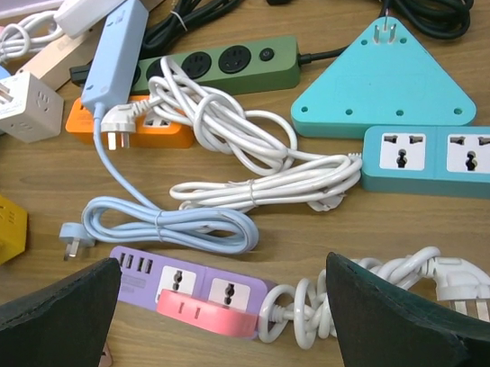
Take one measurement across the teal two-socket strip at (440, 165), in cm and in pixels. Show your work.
True span ~ 5.5 cm
Edge pixels: (440, 195), (441, 127)
Apparent span = sqrt((441 - 440)**2 + (195 - 127)**2) = 68 px
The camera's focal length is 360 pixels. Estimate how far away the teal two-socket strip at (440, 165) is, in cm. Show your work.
Distance from the camera = focal length * true span / apparent span = 360 * 5.5 / 68 = 29.1 cm
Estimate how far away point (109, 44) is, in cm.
40.5
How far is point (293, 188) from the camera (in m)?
0.300
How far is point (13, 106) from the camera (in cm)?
42.0
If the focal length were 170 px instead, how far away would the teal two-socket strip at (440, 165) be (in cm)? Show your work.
Distance from the camera = focal length * true span / apparent span = 170 * 5.5 / 68 = 13.8 cm
